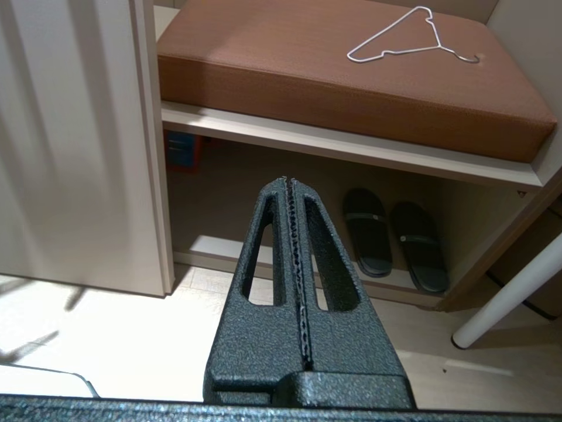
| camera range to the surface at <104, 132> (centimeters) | 53.5 |
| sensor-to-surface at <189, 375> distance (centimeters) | 75.6 |
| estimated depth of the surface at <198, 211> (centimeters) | 96.9 |
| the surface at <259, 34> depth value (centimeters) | 68.4 |
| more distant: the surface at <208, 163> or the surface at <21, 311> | surface at <208, 163> |
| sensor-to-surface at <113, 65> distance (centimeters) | 46.0 |
